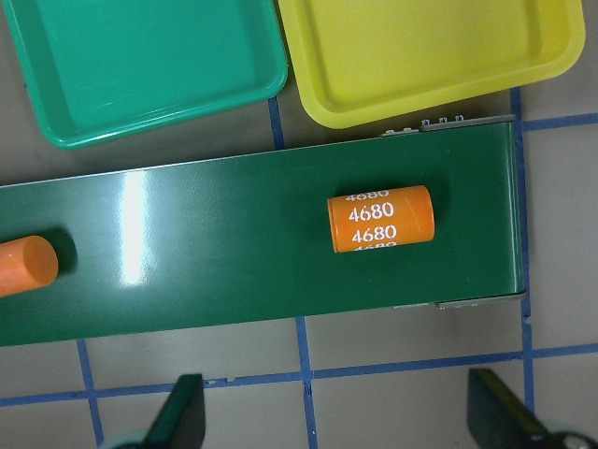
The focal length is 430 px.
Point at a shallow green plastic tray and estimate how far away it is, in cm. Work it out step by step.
Position in the image: (115, 67)
Endpoints: (24, 74), (286, 74)
Size in the image = 286 - 24 = 262 px
Physical size ≈ 25.5 cm
Distance = focal length × physical size / size in the image = 430 × 25.5 / 262 = 41.9 cm
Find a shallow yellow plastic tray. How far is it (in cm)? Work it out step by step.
Position in the image: (372, 60)
Endpoints: (292, 64), (572, 64)
Size in the image = 572 - 292 = 280 px
Physical size ≈ 25.2 cm
Distance = focal length × physical size / size in the image = 430 × 25.2 / 280 = 38.7 cm
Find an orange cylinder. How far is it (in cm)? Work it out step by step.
Position in the image: (383, 219)
Endpoints: (330, 225), (433, 212)
Size in the image = √((433 - 330)² + (225 - 212)²) = 104 px
Physical size ≈ 8.3 cm
Distance = focal length × physical size / size in the image = 430 × 8.3 / 104 = 34.3 cm
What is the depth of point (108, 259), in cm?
39.7
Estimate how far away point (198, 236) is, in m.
0.39
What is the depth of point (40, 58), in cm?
42.8
